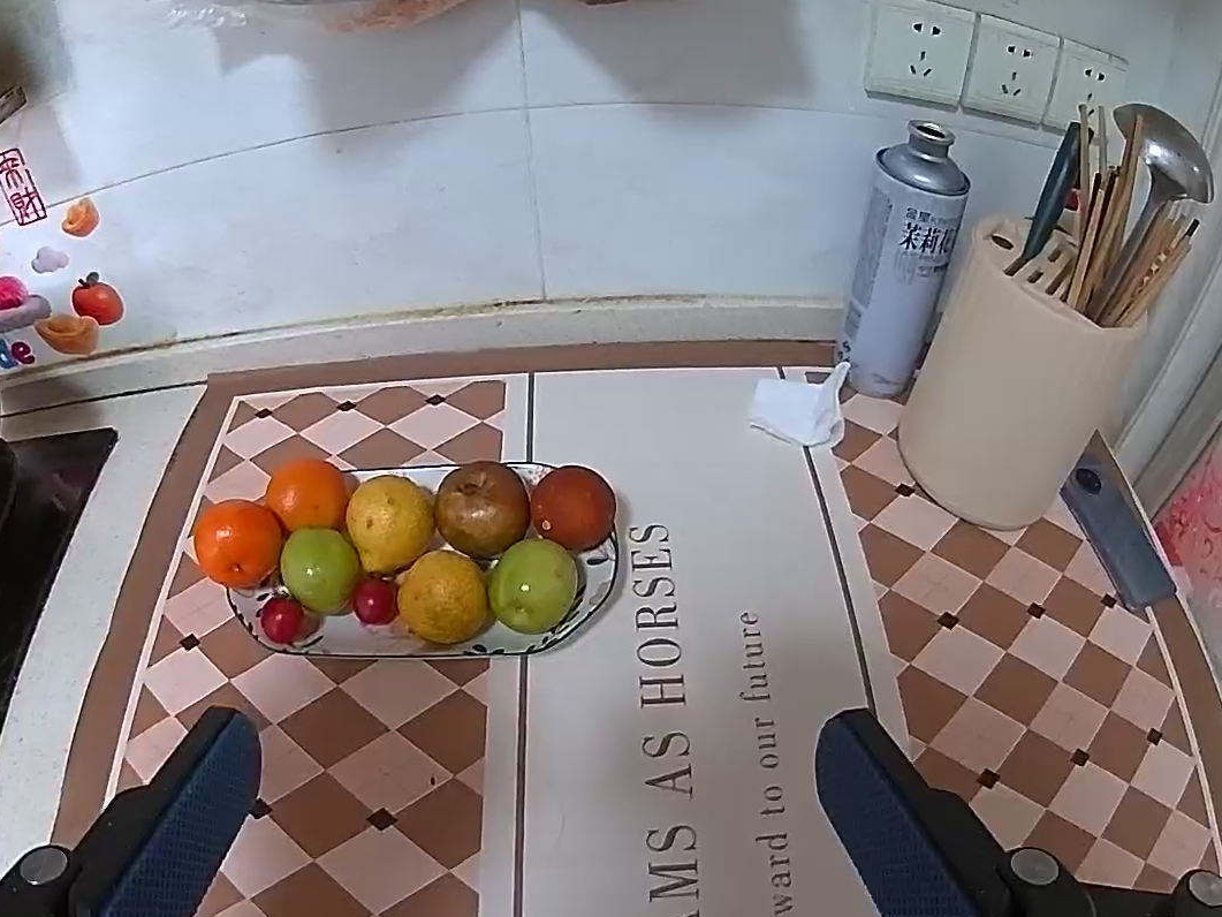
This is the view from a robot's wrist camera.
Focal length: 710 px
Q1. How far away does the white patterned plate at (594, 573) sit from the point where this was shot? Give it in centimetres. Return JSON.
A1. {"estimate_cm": 47.1}

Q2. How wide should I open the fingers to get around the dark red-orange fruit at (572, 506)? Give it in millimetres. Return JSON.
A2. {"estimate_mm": 57}

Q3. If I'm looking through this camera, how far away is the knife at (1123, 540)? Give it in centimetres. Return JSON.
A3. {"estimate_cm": 45.4}

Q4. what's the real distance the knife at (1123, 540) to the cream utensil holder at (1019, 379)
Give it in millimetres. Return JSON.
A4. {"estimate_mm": 222}

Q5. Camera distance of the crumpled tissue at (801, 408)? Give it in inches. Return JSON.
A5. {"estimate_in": 22.2}

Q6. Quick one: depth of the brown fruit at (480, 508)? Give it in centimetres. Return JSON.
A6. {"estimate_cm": 45.8}

